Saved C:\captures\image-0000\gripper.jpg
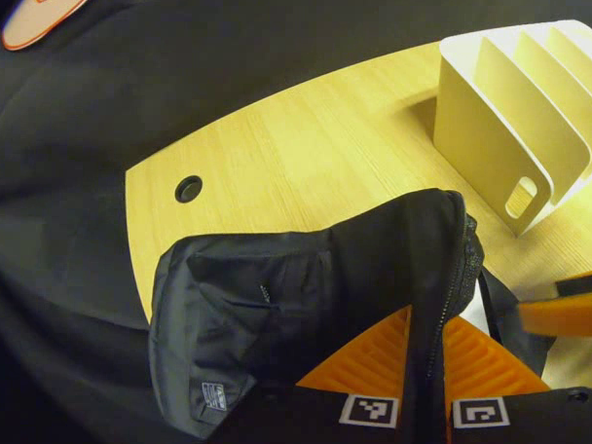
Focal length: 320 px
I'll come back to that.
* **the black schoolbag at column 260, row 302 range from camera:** 33.5cm
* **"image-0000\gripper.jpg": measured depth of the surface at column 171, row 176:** 58.4cm
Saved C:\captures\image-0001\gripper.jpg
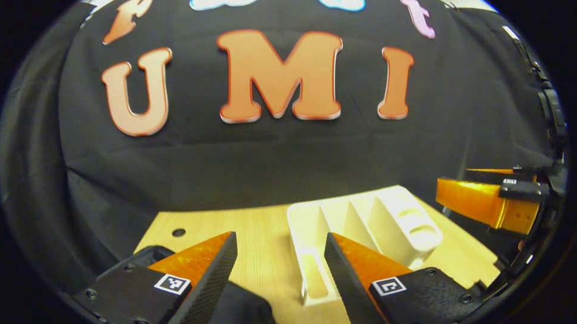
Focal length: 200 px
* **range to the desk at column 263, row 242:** 57.2cm
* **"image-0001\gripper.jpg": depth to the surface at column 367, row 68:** 53.6cm
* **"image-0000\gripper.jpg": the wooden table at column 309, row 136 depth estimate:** 52.8cm
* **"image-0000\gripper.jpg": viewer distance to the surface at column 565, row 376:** 24.4cm
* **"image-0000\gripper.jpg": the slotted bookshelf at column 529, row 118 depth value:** 29.5cm
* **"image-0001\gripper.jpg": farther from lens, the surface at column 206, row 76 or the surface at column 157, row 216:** The surface at column 157, row 216
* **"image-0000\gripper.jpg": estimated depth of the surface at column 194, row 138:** 61.0cm
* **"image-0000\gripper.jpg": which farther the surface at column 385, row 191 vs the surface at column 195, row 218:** The surface at column 195, row 218
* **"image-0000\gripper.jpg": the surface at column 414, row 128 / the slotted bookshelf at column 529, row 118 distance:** 20.7cm
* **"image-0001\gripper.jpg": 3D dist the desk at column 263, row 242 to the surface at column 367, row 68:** 74.6cm
